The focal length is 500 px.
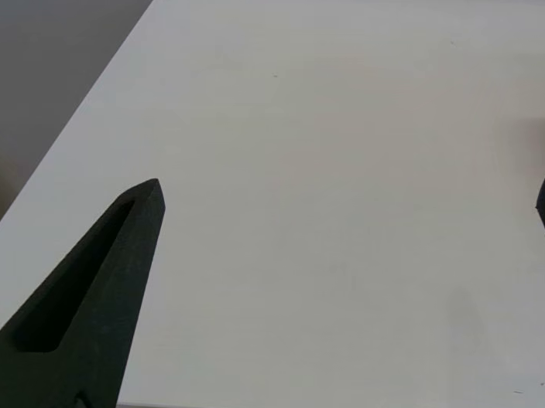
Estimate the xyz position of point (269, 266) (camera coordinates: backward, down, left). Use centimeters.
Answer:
(-34.4, 4.3, 0.2)

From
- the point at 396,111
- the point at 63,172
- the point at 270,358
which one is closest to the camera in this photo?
the point at 270,358

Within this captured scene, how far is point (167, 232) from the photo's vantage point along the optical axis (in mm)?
368

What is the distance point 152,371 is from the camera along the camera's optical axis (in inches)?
11.50

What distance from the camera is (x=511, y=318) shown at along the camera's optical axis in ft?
1.01

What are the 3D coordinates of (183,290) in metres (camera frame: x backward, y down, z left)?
(-0.332, 0.057, 0.057)

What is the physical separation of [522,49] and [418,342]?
426mm

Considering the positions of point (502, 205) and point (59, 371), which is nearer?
point (59, 371)

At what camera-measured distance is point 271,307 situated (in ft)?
1.05

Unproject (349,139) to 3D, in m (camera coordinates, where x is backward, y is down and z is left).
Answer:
(-0.443, -0.058, -0.070)

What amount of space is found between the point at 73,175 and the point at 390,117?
0.28 m

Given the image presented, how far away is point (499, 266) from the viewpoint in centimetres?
33.7

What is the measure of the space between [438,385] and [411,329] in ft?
0.12

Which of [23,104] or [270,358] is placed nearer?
[270,358]

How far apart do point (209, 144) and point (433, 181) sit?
193 millimetres

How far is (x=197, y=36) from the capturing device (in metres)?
0.58

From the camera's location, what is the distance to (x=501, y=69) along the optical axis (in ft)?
1.73

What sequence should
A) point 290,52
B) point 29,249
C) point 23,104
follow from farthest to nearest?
point 23,104 > point 290,52 > point 29,249

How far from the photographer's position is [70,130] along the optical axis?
458mm

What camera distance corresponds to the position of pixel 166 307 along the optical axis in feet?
1.06

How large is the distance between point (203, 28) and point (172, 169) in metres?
0.25

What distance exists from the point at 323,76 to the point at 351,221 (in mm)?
205

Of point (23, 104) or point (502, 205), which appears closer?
point (502, 205)
